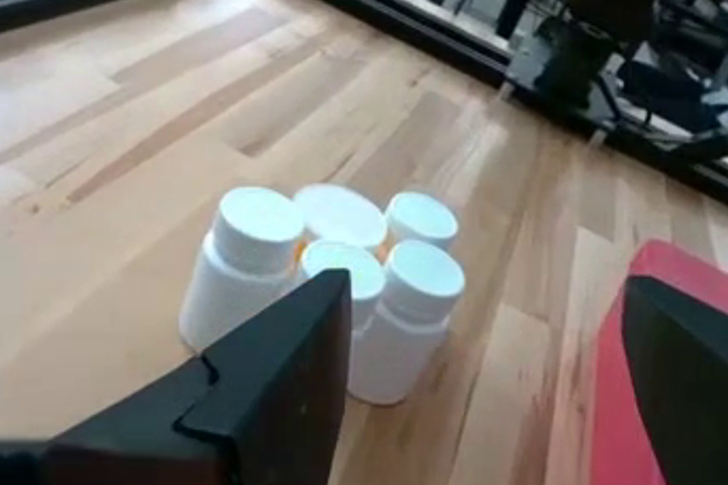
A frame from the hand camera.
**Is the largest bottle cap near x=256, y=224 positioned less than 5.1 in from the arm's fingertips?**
no

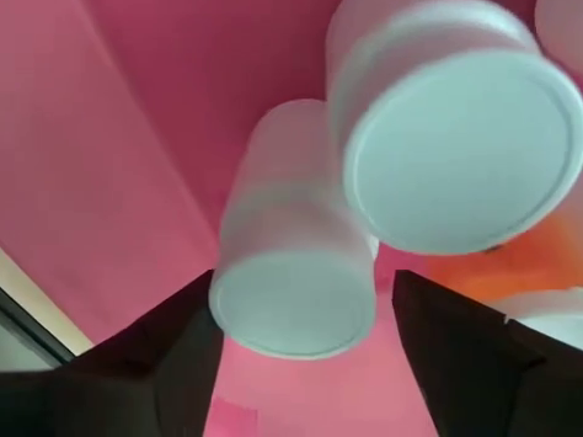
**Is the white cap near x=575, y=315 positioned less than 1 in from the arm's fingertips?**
no

